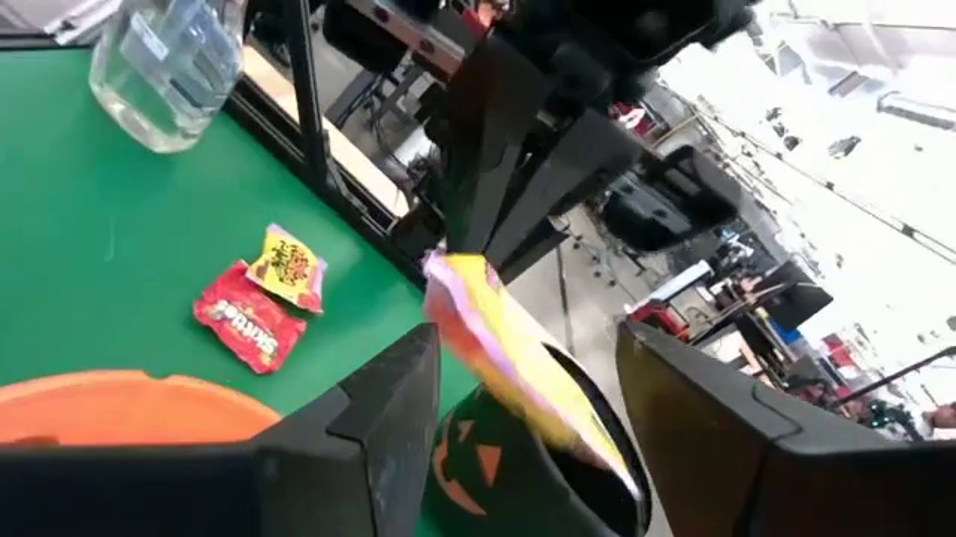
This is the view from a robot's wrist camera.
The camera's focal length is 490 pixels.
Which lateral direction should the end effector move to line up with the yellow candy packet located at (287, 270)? left
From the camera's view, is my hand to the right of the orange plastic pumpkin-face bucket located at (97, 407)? yes
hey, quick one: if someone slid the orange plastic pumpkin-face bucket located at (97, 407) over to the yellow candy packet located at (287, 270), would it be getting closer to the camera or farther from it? farther
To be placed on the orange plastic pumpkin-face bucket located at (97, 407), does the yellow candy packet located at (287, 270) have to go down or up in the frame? down
